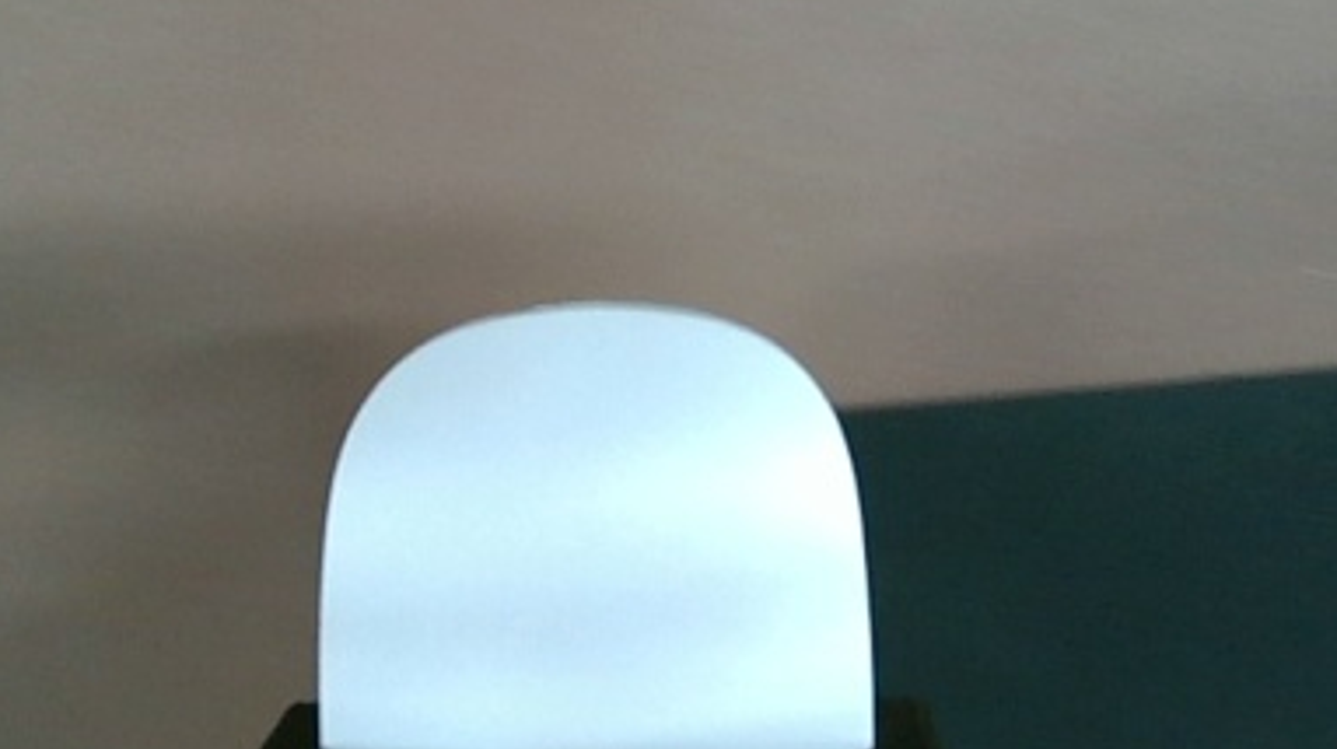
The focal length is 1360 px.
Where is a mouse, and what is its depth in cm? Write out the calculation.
Position in the image: (596, 621)
Endpoints: (320, 689), (873, 689)
Size in the image = 873 − 320 = 553 px
Real size ≈ 5.8 cm
Depth = focal length × real size ÷ size in the image = 1360 × 5.8 ÷ 553 = 14.3 cm
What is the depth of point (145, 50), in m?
0.237
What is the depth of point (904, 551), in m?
0.258
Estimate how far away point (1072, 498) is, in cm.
26.1
